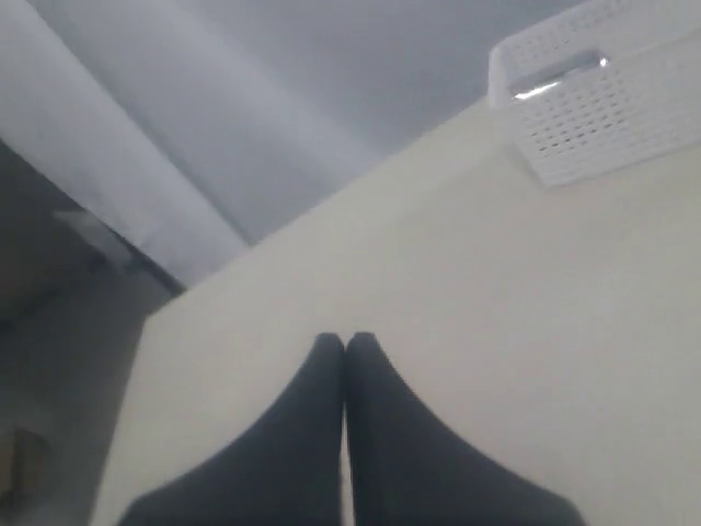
Point to the large pale cream tabletop, then give the depth in mm. (525, 329), 363 mm
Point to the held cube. I can't answer that: there isn't a held cube in the photo.
